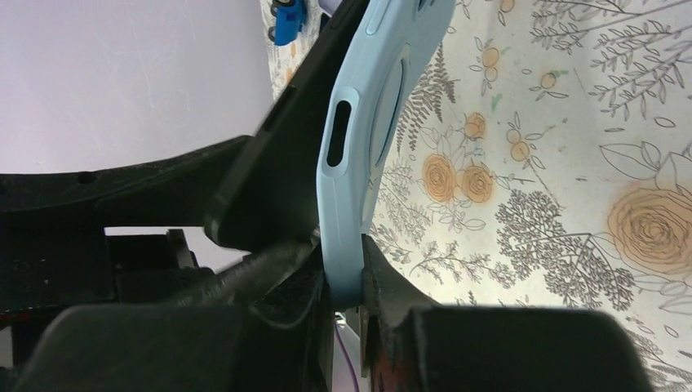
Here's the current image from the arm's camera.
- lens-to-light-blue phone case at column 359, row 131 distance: 11cm
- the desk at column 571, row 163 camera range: 18cm
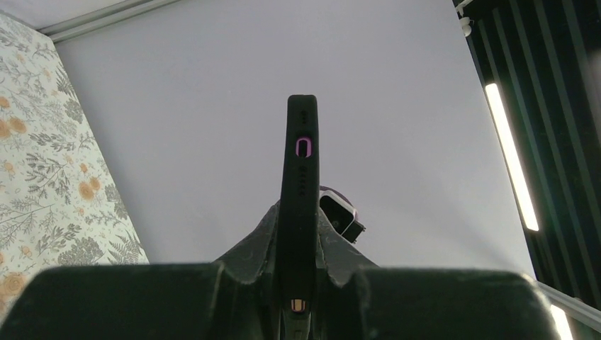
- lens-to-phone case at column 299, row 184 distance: 10cm
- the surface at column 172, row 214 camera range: 76cm
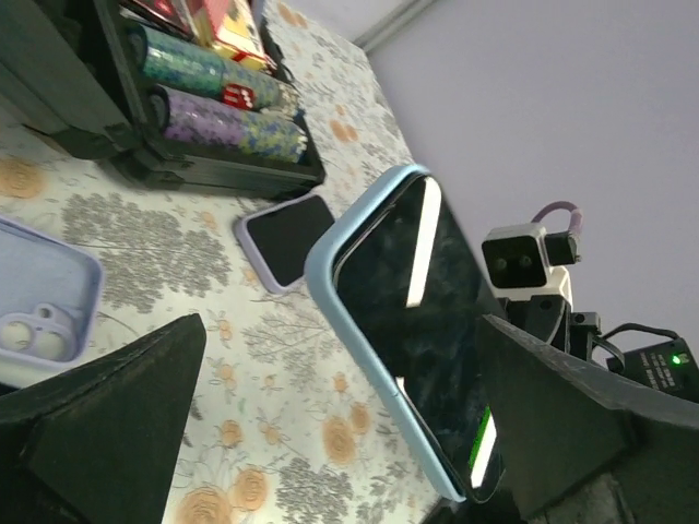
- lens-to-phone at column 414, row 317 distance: 18cm
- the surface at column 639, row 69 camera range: 71cm
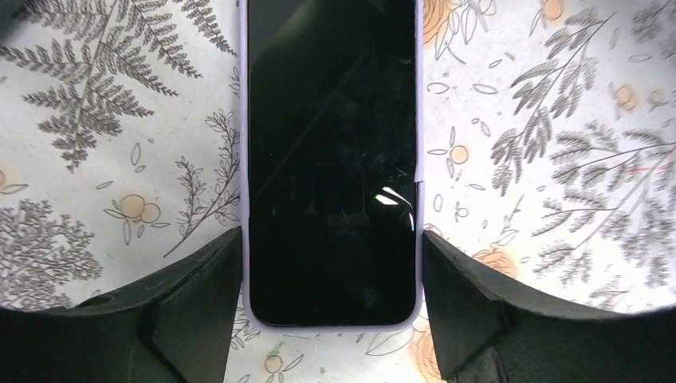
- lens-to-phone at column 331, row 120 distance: 14cm
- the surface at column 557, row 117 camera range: 17cm
